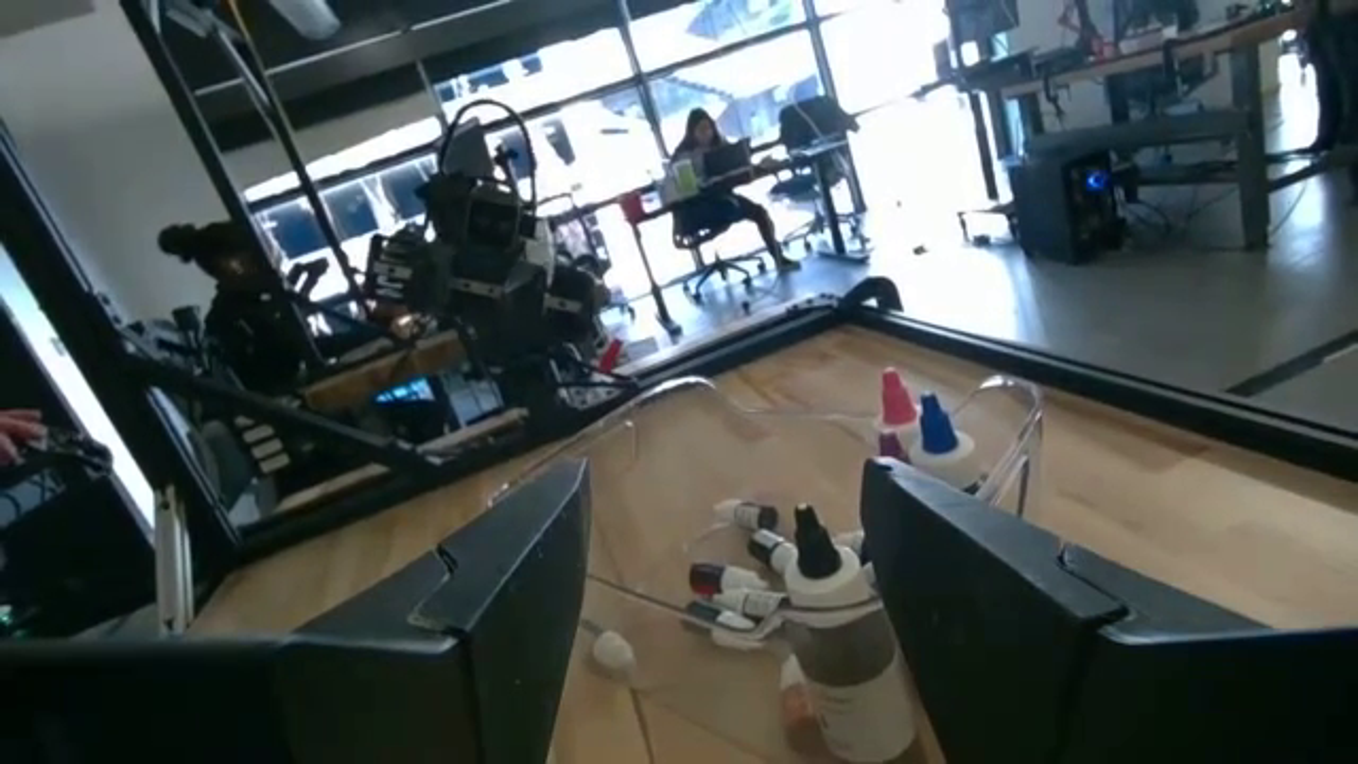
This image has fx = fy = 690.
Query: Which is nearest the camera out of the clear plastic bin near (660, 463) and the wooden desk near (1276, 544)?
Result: I'd say the wooden desk.
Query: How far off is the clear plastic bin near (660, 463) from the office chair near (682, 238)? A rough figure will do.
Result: Straight line: 3.50 m.
